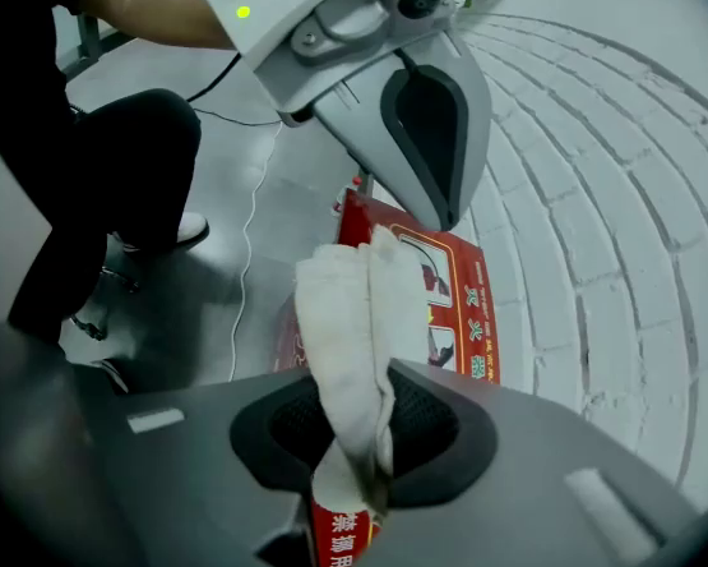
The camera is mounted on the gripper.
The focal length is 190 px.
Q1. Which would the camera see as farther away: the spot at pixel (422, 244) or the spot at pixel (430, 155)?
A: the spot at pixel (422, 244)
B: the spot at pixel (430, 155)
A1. A

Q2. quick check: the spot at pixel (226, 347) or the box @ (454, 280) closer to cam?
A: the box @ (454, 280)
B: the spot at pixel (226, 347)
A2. A

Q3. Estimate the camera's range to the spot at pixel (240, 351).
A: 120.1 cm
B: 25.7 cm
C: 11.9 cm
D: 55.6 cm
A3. D

